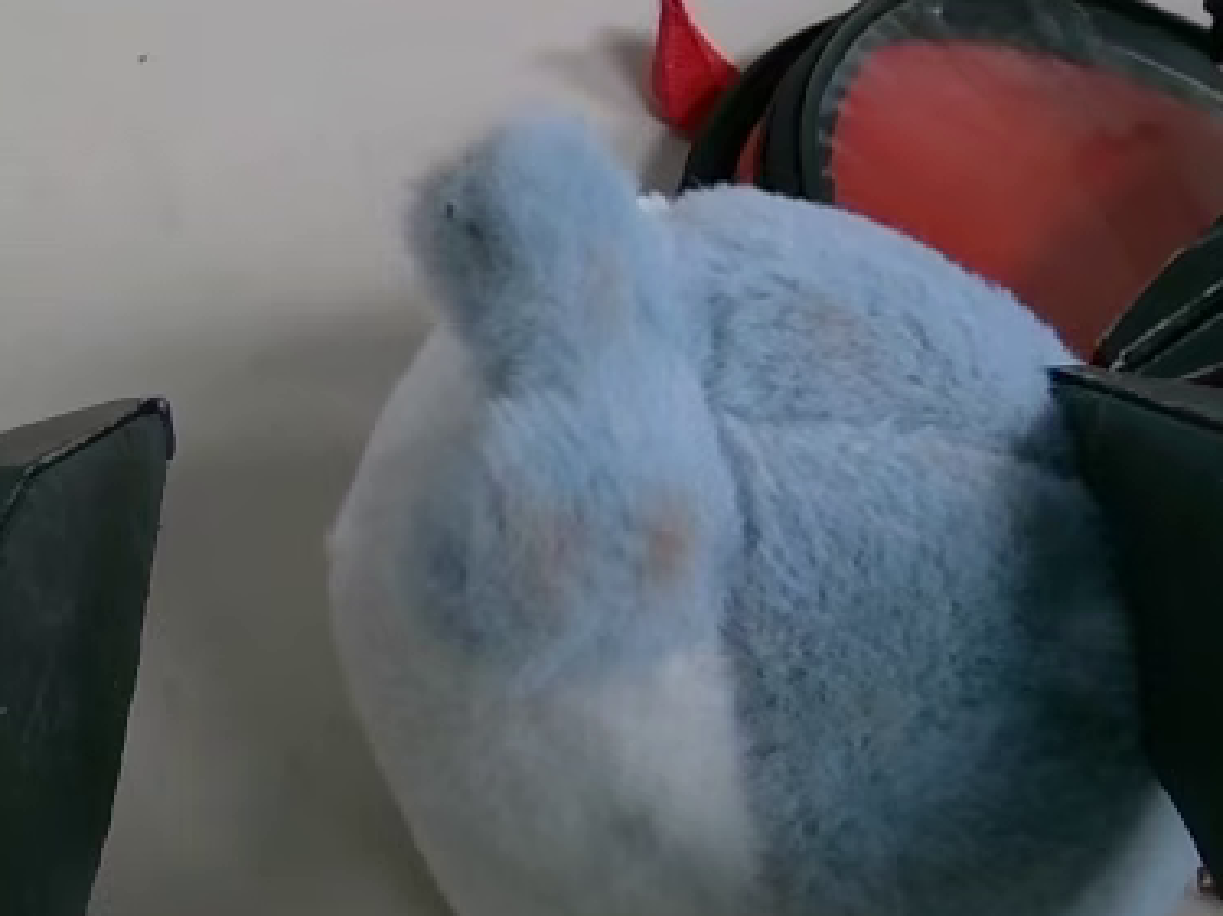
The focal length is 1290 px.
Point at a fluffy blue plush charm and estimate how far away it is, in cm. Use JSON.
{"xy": [735, 656], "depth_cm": 8.7}
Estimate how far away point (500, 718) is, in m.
0.09
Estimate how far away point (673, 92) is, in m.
0.21
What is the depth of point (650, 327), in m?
0.09
